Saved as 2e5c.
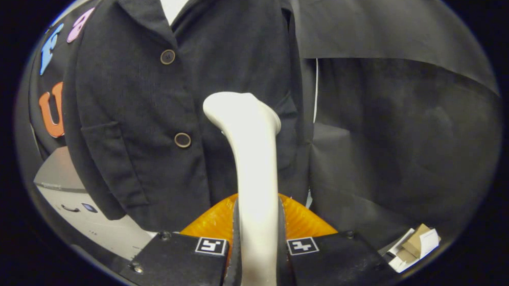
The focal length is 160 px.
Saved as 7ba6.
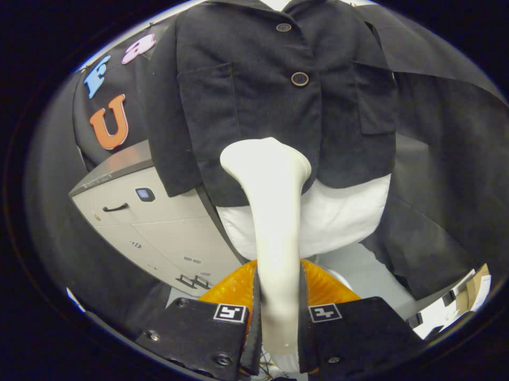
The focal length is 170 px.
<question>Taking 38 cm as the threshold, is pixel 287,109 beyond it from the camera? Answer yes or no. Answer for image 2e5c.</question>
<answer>no</answer>
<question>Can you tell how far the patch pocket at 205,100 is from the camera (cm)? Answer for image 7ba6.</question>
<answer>18.9 cm</answer>
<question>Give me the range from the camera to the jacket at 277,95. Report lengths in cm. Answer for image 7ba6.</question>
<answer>19.1 cm</answer>
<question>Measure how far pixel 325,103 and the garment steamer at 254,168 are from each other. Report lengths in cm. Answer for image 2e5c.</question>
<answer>81.5 cm</answer>
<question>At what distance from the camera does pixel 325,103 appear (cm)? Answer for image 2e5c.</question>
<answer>79.4 cm</answer>
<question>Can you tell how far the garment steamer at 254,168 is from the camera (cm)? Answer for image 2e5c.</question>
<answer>11.8 cm</answer>
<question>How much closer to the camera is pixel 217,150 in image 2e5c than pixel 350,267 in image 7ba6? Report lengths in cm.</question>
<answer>69.6 cm</answer>
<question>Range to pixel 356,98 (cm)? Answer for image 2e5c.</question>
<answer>60.8 cm</answer>
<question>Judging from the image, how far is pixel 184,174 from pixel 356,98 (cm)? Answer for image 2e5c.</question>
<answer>73.0 cm</answer>
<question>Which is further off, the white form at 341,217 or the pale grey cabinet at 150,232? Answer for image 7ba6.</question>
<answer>the pale grey cabinet</answer>
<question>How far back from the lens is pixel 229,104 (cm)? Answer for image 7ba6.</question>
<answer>19.5 cm</answer>
